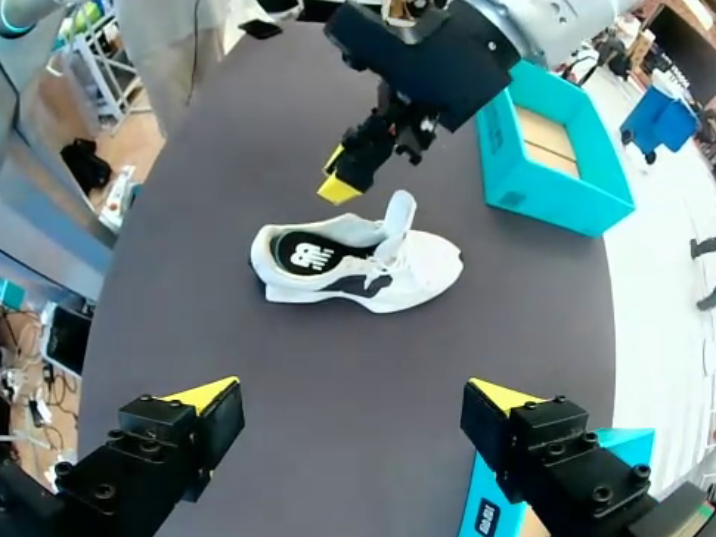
Query: Pixel (356, 64) and the raised white tongue at (399, 217): which one is nearer to the camera?
A. pixel (356, 64)
B. the raised white tongue at (399, 217)
Result: A.
Query: depth from camera for pixel (242, 388)
A. 73.1 cm
B. 38.4 cm
Result: B.
Query: how far away is pixel (474, 425) from the camera in this shot
A. 6.3 cm
B. 9.5 cm
Result: B.
Query: How far is pixel (400, 208) beyond pixel (366, 183) as seen from the camera?
A. 5.8 cm
B. 9.3 cm
C. 3.6 cm
Result: B.
Query: Is pixel (406, 109) more than 7 cm from where the picture was taken?
A. No
B. Yes
Result: B.
